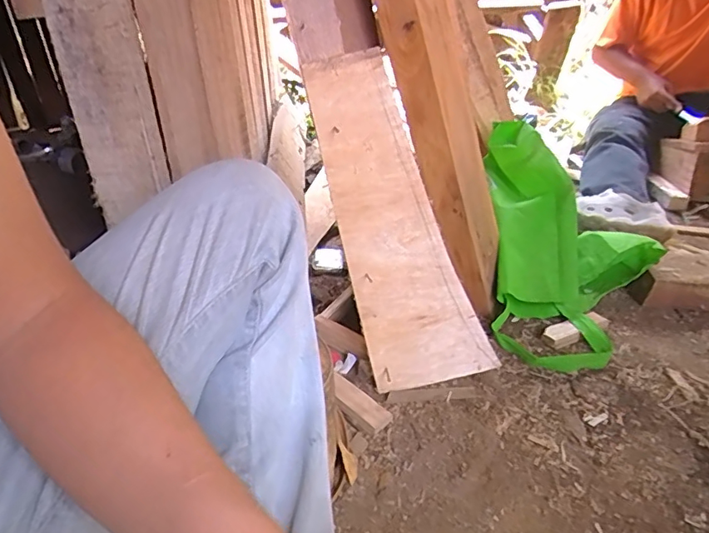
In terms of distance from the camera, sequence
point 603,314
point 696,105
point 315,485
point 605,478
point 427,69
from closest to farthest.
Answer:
point 315,485 < point 605,478 < point 427,69 < point 603,314 < point 696,105

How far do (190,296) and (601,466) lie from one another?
58.4 cm

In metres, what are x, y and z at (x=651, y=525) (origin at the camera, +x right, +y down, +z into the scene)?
(0.343, 0.299, 0.584)

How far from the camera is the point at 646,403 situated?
75.2cm

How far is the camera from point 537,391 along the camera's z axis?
78.2cm

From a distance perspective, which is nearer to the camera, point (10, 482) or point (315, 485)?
point (10, 482)

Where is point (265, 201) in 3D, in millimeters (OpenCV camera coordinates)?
(-70, -51, 399)

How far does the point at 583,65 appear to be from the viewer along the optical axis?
2521 mm

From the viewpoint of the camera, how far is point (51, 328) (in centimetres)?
25.6

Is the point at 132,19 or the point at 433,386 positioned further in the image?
the point at 433,386

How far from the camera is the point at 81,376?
0.25 metres

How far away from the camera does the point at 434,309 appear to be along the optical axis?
73.3 centimetres

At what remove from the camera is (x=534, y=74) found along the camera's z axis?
7.349 feet

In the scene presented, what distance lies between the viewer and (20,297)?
0.25 metres

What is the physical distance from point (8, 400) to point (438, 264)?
0.54 meters

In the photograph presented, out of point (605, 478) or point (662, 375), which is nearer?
point (605, 478)

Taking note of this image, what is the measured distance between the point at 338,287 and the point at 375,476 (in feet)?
1.52

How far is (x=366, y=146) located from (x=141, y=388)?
1.517 ft

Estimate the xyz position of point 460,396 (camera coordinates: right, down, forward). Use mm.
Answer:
(162, 197, 773)

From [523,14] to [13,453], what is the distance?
2.57 meters

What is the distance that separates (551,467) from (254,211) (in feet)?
1.69

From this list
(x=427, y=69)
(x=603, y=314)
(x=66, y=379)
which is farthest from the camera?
(x=603, y=314)

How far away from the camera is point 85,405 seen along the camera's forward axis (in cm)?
24.7
